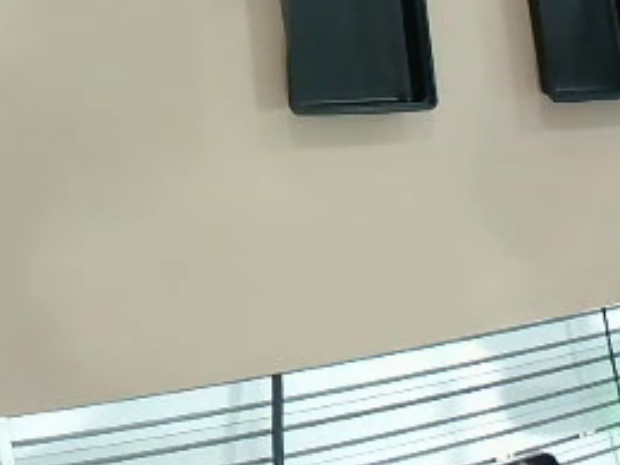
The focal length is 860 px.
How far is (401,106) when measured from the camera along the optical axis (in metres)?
0.74

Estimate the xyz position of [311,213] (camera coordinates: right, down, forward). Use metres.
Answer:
(0.001, -0.016, 0.741)

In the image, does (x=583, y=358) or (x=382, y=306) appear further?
(x=583, y=358)

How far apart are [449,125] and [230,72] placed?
21.4cm

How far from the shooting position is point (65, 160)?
2.194 feet

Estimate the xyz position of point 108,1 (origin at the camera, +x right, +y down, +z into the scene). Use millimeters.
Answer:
(-166, -192, 683)

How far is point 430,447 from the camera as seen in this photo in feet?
3.06

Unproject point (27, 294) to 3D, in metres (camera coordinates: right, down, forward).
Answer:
(-0.224, 0.049, 0.656)

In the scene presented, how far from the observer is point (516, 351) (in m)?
0.97

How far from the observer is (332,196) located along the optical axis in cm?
74.9

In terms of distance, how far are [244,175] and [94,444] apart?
30.7 cm

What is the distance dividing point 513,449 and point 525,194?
329mm

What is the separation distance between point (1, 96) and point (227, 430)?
399mm

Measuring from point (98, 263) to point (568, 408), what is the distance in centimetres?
61.0

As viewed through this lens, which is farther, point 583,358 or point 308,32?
point 583,358

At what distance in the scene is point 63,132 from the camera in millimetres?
669

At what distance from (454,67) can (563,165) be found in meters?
0.15

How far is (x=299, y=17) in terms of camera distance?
740mm

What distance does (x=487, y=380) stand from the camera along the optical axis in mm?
954

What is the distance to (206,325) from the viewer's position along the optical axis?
70.7 centimetres

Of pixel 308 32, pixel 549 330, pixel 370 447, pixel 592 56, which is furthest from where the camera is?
pixel 549 330

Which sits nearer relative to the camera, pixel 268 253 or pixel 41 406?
pixel 41 406

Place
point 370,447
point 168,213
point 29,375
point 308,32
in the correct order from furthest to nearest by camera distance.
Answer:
point 370,447 > point 308,32 > point 168,213 > point 29,375
